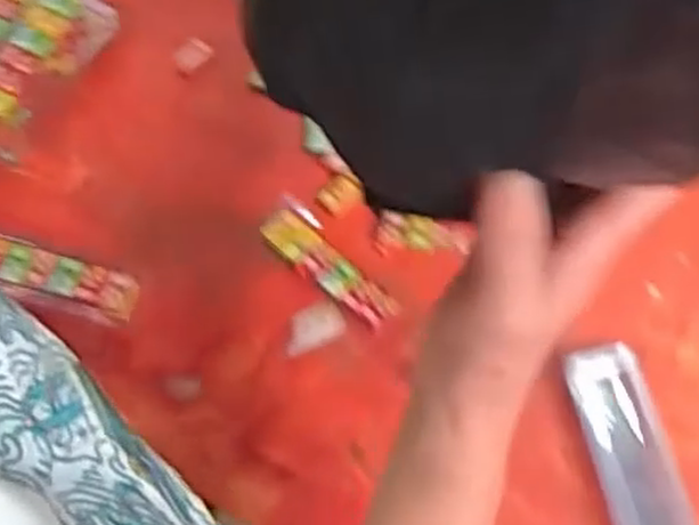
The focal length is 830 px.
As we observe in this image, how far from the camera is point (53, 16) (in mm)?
574

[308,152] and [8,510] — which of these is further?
[308,152]

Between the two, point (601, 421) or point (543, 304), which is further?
point (601, 421)

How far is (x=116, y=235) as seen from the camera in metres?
0.570

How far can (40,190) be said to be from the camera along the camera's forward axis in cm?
57.8

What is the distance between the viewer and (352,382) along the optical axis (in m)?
0.548

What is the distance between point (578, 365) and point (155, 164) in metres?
0.323

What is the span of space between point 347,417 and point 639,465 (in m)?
0.184

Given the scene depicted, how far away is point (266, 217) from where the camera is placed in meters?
0.573

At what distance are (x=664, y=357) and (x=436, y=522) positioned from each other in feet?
0.985

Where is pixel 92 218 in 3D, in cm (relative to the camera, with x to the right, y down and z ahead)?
(-17.8, -3.1, 57.4)

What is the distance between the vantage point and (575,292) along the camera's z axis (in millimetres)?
304

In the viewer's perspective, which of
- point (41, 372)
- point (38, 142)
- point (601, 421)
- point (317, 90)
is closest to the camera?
point (317, 90)

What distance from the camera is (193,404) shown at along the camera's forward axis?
536 mm

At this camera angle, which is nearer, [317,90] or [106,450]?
[317,90]

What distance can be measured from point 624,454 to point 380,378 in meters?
0.160

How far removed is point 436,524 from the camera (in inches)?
12.68

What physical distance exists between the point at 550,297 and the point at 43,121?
43.4 cm

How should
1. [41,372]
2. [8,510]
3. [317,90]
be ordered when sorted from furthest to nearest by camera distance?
1. [41,372]
2. [317,90]
3. [8,510]

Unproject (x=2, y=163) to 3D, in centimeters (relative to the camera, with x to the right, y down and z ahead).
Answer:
(-24.5, -7.0, 58.1)

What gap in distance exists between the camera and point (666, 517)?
0.510 m

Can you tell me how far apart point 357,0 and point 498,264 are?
0.333ft

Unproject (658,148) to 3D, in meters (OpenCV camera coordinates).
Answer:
(0.088, -0.032, 0.240)
